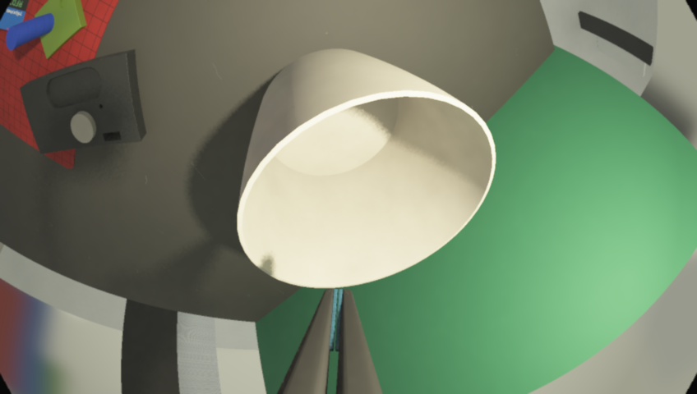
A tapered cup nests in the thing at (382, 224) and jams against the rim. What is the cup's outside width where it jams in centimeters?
20.8

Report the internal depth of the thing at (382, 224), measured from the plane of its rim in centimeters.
17.3

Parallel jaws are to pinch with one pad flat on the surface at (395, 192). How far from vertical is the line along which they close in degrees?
86

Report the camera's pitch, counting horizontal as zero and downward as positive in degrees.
42

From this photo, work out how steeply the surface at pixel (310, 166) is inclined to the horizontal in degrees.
0

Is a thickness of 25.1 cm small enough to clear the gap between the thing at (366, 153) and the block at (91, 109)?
No

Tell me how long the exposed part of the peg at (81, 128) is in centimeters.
0.8

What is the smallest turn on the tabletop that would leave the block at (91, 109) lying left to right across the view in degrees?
14

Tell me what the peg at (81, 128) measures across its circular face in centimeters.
4.1

